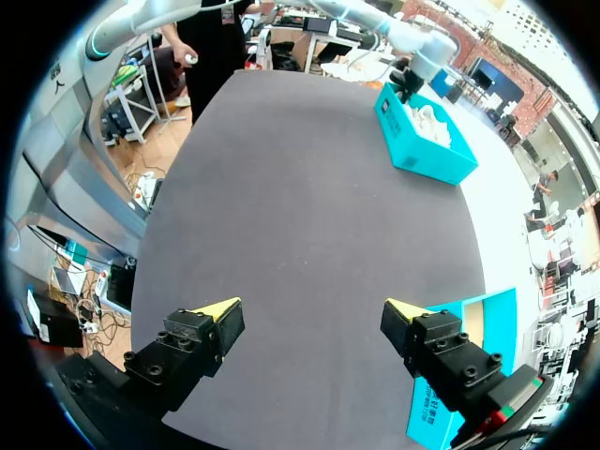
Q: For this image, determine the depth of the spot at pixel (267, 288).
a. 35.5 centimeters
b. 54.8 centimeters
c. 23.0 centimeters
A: a. 35.5 centimeters
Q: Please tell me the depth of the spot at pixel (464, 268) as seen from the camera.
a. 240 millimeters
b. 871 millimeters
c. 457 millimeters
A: c. 457 millimeters
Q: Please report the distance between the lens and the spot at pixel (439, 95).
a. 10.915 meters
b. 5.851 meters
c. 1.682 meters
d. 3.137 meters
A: d. 3.137 meters
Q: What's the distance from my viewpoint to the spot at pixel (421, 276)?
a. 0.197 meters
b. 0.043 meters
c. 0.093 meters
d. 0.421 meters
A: d. 0.421 meters
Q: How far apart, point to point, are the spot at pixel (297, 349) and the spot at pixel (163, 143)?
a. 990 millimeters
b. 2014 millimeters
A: b. 2014 millimeters
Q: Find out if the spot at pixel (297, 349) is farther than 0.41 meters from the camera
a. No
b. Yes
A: a. No
